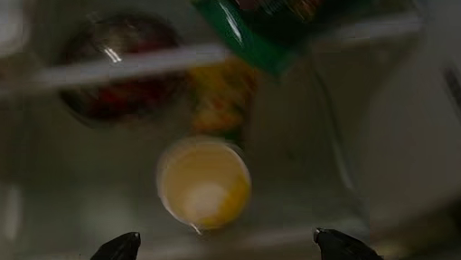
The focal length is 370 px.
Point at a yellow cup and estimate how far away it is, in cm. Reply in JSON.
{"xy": [202, 178], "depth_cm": 34.9}
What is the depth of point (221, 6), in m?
0.245
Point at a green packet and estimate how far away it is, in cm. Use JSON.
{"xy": [265, 10], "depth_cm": 24.6}
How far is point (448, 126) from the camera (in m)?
0.242
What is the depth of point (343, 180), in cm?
42.8
